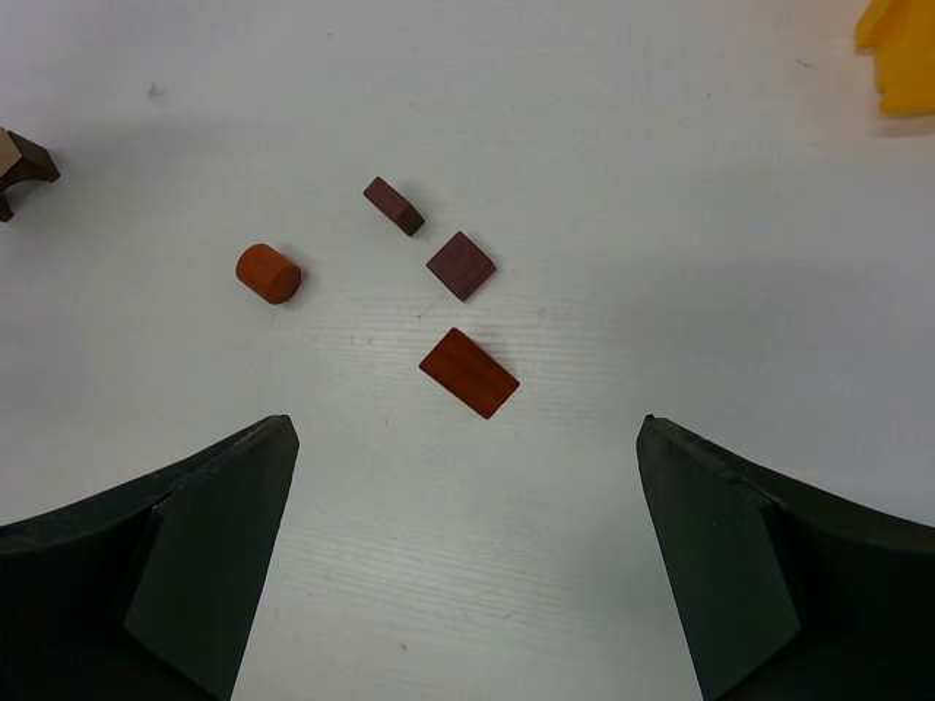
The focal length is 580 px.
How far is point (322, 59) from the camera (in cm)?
39.5
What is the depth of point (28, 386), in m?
0.413
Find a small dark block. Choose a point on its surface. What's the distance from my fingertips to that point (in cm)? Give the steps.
Where the fingertips would meet: at (462, 428), depth ≈ 14.9 cm
Small dark block: at (387, 200), depth ≈ 33.8 cm
Ahead = object depth - fingertip depth = 33.8 - 14.9 = 18.9 cm
Right of the fingertips ≈ -4.4 cm
Down from the fingertips ≈ -10.7 cm
Straight-line distance = √(ahead² + right² + down²) = √(18.9² + (-4.4)² + (-10.7)²) = 22.2 cm
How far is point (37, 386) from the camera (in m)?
0.411
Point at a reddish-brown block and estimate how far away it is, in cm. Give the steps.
Pixel: (456, 364)
Edge pixels: (454, 393), (487, 354)
Span in pixels = √((487 - 454)² + (393 - 354)²) = 51 px
Real span ≈ 2.8 cm
Depth = focal length × real span / span in pixels = 580 × 2.8 / 51 = 31.8 cm
